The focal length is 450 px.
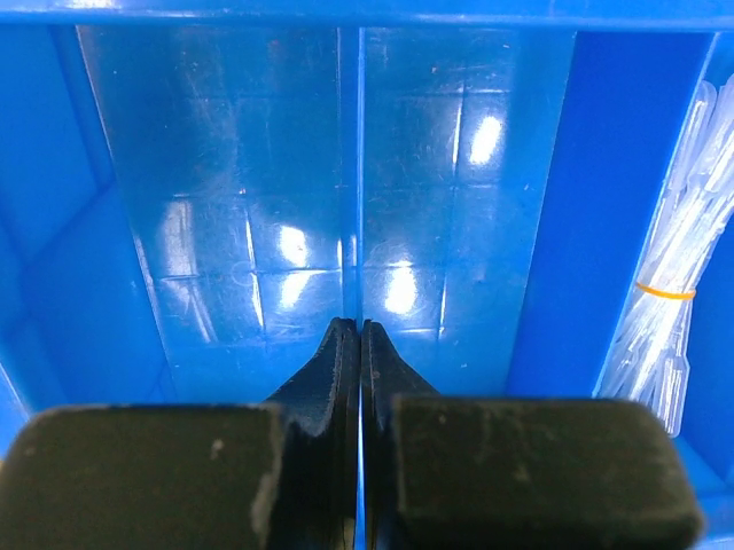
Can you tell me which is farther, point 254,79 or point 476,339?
point 476,339

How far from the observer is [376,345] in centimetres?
11.8

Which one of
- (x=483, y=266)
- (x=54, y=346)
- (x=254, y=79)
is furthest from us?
(x=483, y=266)

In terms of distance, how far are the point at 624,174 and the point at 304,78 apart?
0.344 feet

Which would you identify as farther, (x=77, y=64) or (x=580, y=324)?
(x=580, y=324)

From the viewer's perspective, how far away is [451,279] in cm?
19.0

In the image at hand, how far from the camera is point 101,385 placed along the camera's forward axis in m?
0.14

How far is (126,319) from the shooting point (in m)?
0.16

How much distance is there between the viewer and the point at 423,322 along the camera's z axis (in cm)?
20.1

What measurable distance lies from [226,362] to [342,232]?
78 mm

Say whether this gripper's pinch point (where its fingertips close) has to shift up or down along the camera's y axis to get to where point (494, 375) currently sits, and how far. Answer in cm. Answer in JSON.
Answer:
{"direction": "down", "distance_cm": 3.0}

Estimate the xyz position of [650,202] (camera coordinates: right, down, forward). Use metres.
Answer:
(0.082, -0.022, 0.129)

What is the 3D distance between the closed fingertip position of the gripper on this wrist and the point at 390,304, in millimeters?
48

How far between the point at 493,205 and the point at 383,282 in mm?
54

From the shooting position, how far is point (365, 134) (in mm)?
156

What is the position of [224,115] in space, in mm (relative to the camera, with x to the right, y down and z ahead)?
(-47, -53, 146)

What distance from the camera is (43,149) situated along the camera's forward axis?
0.12 m

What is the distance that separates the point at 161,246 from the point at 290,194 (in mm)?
52

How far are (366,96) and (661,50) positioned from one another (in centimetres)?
8.5

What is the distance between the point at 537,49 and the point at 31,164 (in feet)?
0.51

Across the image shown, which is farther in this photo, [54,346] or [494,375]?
[494,375]

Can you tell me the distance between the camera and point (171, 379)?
0.20 meters

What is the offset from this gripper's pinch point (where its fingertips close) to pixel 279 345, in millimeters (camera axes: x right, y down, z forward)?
(-35, 11, 45)

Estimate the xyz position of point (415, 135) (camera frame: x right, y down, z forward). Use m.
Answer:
(0.017, -0.050, 0.160)

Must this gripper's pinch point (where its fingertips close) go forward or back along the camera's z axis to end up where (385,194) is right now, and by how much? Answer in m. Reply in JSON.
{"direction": "forward", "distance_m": 0.019}

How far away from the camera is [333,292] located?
0.610 ft

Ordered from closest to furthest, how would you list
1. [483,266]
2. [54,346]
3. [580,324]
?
1. [54,346]
2. [580,324]
3. [483,266]
